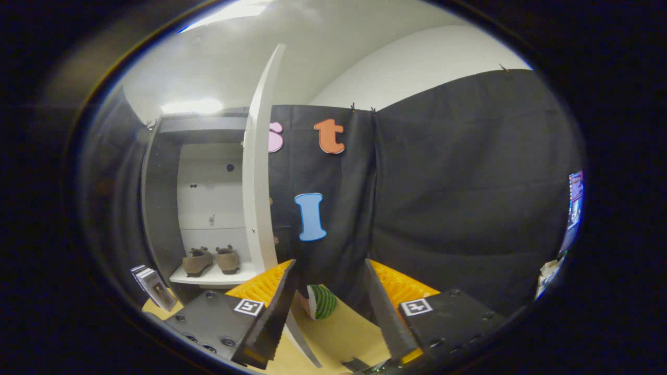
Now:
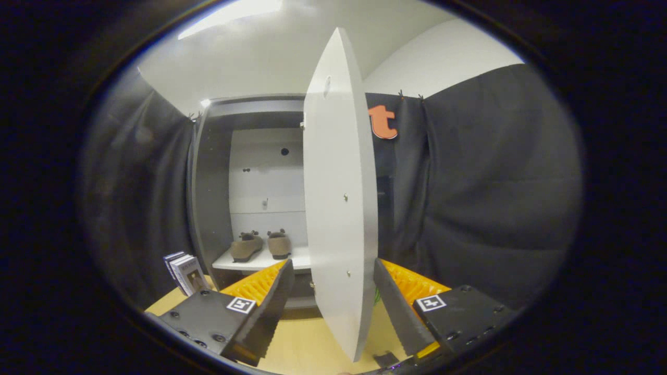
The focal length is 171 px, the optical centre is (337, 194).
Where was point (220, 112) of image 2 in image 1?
[168, 128]
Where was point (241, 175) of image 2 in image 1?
[188, 191]
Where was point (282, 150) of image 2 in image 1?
[227, 166]
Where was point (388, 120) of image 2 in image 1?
[337, 134]
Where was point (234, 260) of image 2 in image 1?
[188, 275]
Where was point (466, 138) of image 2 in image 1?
[414, 150]
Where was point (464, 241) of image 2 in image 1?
[415, 251]
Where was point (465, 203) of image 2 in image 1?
[413, 214]
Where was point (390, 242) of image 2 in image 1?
[340, 254]
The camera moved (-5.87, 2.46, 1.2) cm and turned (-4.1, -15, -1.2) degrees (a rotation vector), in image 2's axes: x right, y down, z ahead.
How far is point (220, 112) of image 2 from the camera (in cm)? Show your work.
In image 1: (168, 128)
Lens distortion: too large to triangulate
Estimated depth ≈ 42.4 cm
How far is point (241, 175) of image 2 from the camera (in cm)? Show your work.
In image 1: (188, 191)
Lens distortion: too large to triangulate
Estimated depth ≈ 68.9 cm
